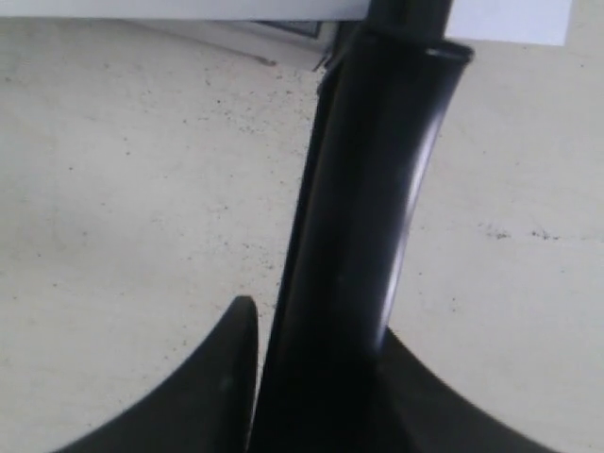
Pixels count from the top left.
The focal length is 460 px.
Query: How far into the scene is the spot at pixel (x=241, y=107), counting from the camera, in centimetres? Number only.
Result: 14
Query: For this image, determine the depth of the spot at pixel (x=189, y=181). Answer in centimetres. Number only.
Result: 15
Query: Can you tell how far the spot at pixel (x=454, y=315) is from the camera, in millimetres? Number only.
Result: 158
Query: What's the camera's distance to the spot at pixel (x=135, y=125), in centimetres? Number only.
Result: 14
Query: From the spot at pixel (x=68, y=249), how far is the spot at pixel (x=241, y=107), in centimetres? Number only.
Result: 7
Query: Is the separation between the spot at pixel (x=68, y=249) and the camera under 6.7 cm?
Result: No.
